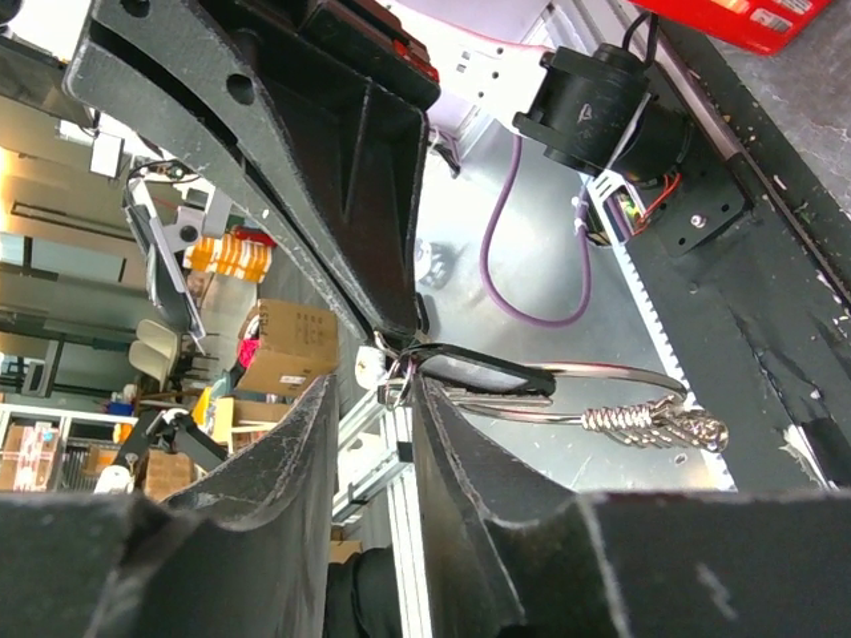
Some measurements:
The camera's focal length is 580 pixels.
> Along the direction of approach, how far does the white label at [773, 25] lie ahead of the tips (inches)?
About 12.9 inches along the axis.
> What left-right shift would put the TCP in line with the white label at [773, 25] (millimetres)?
About 279 millimetres to the right.
